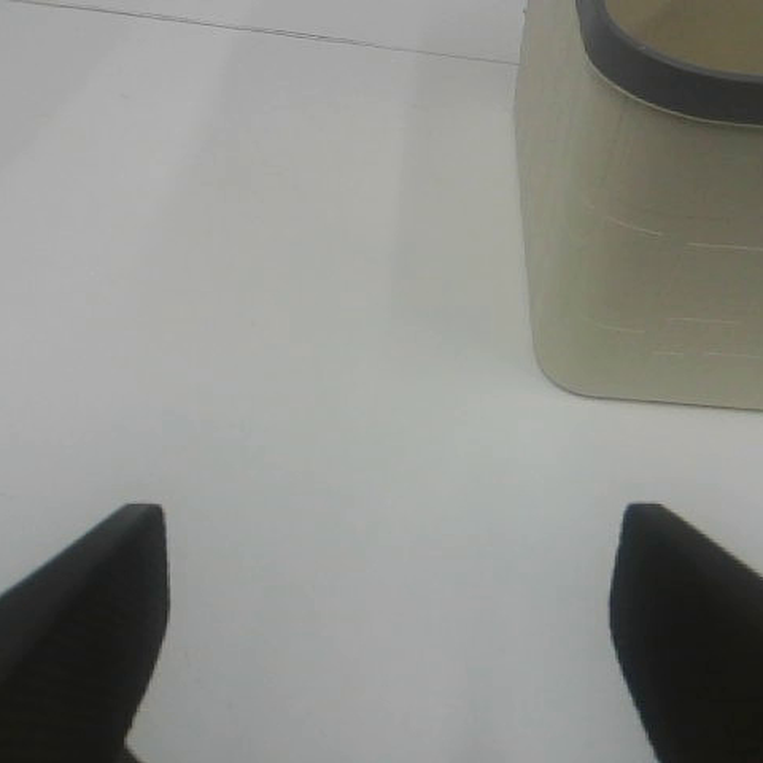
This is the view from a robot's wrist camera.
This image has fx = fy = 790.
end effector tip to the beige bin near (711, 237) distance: 28 cm
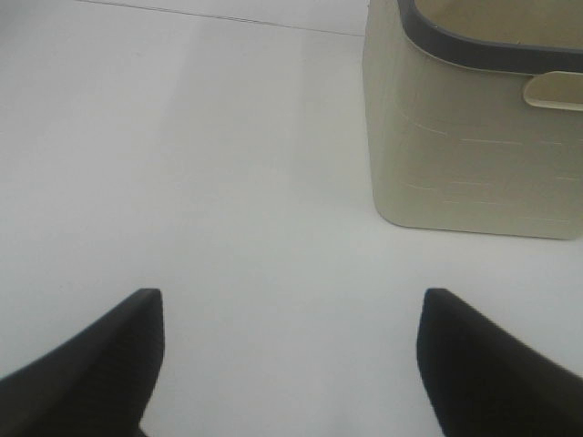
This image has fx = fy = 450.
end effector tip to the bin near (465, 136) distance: 28 cm
